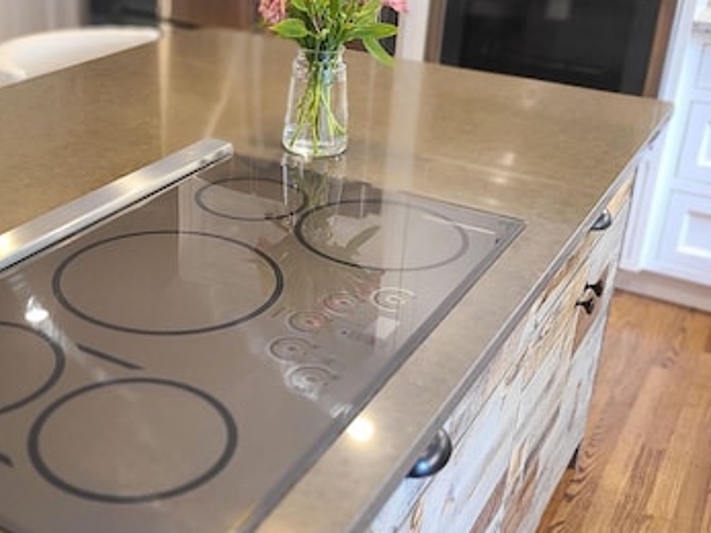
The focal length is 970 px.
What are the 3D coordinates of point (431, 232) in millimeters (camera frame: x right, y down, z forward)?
(96, -44, 1269)

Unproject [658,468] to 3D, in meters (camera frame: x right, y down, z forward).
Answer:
(0.69, 0.46, 2.36)

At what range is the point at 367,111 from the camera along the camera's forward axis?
1741mm

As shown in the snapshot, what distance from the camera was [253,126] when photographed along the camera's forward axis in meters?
1.64

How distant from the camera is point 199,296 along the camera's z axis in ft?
3.47

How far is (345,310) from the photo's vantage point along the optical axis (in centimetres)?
105

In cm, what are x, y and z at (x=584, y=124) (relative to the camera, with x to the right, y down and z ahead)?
(40, -25, 174)

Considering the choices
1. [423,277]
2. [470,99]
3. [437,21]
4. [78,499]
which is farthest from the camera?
[437,21]

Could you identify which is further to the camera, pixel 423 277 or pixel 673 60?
pixel 673 60

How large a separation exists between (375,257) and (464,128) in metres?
0.56

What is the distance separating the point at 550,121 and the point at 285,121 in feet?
1.61

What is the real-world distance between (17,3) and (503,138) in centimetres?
313

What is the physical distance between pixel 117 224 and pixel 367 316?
0.38 m

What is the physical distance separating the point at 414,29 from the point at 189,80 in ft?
4.31

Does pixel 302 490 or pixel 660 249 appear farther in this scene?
pixel 660 249

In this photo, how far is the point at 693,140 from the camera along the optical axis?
2898 millimetres

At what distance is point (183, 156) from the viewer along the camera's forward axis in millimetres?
1446

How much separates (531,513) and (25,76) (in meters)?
1.31

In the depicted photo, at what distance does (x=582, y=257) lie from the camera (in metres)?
1.62

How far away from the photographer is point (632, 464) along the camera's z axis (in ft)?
7.74

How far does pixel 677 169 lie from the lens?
2.95 metres

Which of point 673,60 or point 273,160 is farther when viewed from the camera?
point 673,60

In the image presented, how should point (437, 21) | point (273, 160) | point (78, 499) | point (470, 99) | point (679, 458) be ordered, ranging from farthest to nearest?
point (437, 21) > point (679, 458) > point (470, 99) > point (273, 160) > point (78, 499)
